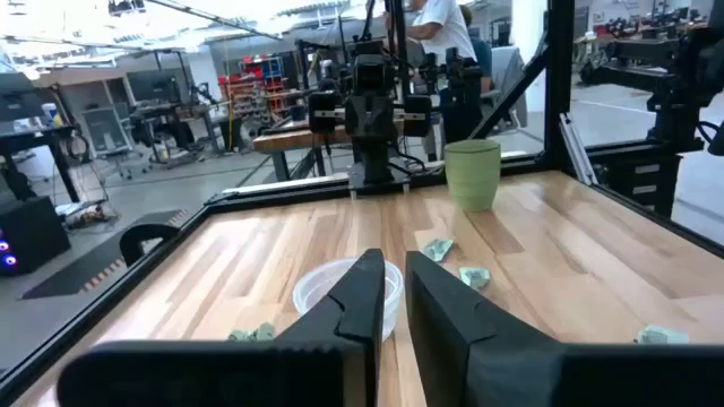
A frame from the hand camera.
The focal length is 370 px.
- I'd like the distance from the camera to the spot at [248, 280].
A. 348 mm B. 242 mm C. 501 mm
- C
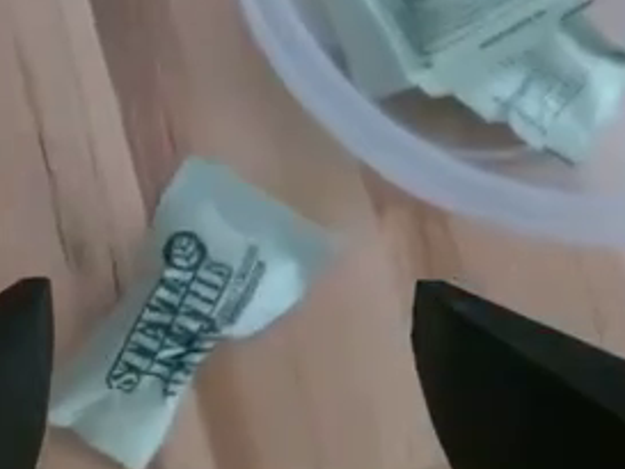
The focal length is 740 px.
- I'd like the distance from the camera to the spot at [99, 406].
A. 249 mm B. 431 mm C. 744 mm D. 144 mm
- D
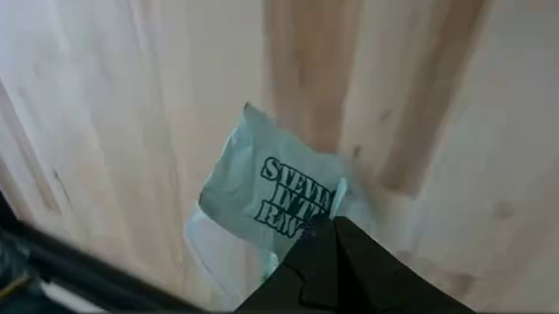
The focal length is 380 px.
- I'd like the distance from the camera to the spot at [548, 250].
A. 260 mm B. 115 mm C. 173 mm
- C
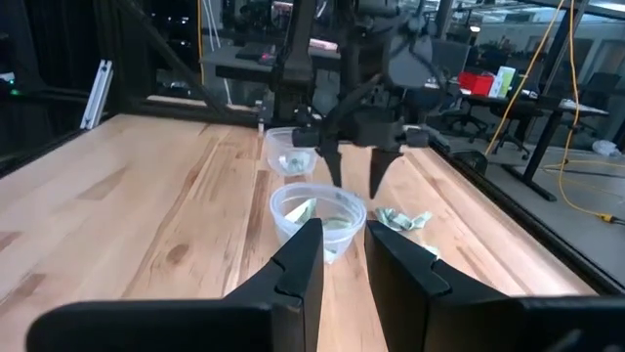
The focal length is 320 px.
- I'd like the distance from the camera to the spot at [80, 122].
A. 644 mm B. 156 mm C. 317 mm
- A
